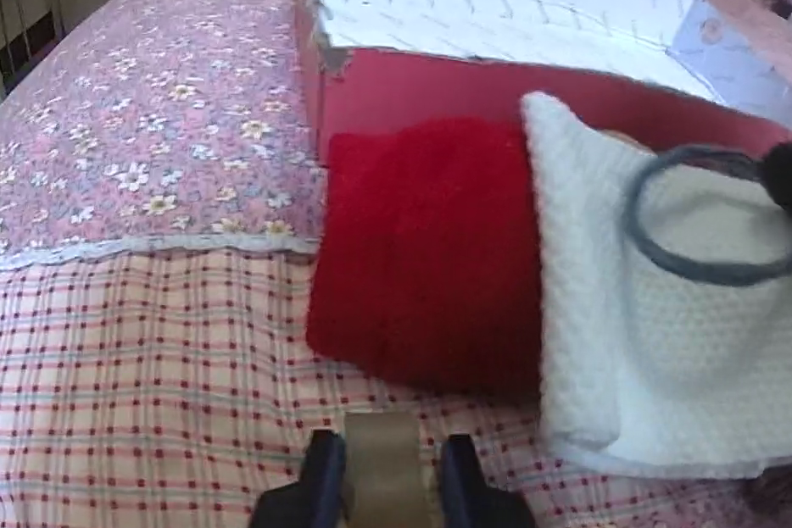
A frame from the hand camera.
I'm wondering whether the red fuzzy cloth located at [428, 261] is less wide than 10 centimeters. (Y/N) Y
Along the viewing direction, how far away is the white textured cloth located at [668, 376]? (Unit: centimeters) Roughly 11.4 centimeters.
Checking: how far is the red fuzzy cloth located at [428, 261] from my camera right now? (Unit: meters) Close to 0.129 meters.
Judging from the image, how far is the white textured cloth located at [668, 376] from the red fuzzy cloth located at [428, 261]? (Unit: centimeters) My estimate is 6.7 centimeters.
